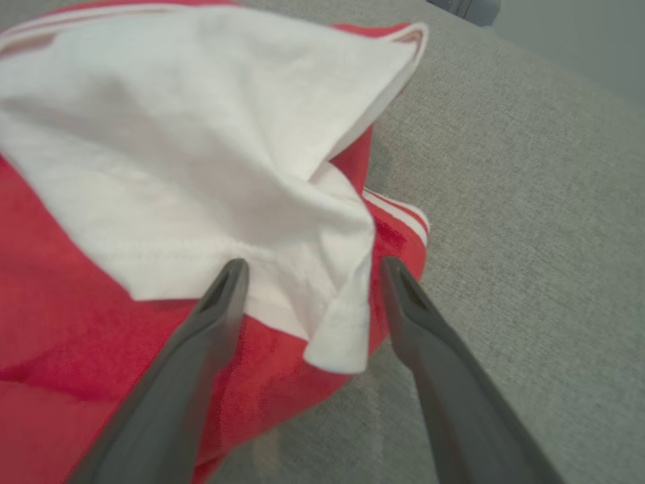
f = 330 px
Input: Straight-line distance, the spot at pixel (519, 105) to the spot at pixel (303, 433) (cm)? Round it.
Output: About 21 centimeters.
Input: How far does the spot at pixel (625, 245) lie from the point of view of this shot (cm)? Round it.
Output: The depth is 17 centimeters.
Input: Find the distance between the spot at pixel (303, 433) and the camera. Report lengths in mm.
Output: Looks like 117 millimeters.
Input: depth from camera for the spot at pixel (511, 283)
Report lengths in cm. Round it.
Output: Close to 15 centimeters.
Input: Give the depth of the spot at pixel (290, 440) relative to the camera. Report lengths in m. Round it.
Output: Its depth is about 0.12 meters.
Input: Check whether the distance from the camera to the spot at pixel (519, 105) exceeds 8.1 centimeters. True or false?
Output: true
